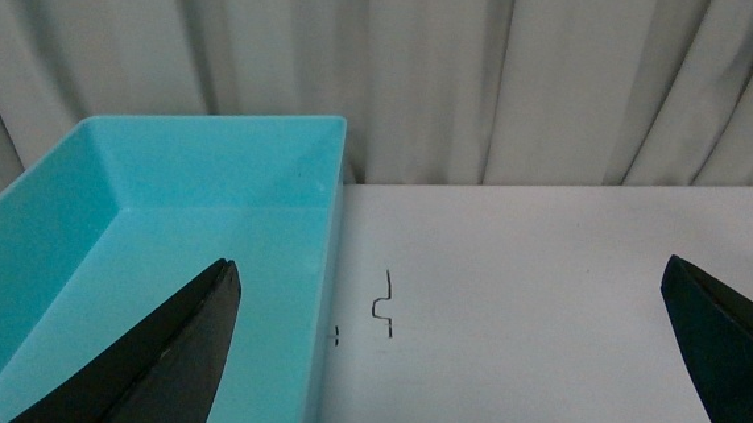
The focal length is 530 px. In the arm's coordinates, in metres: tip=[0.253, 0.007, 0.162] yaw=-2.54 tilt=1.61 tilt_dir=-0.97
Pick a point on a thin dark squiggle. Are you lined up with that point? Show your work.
Thin dark squiggle: at (388, 297)
Going straight down, the gripper lands: below the image
Offset right in the image ≈ -0.010 m
Offset up in the image ≈ 0.246 m
Image right, in the arm's axes = (cos(yaw), sin(yaw)) = (cos(-2.54), sin(-2.54)) = (-0.824, -0.566)
Image up, in the arm's axes = (-sin(yaw), cos(yaw)) = (0.566, -0.824)
Move = offset right × image right + offset up × image up = -0.010 × (-0.824, -0.566) + 0.246 × (0.566, -0.824) = (0.147, -0.197) m
New position = tip + move = (0.253, 0.007) + (0.147, -0.197) = (0.400, -0.190) m
Distance to move = √(0.147² + (-0.197)²) = 0.246 m
Lined up (within 0.02 m)? 0.246 ≥ 0.02, so no
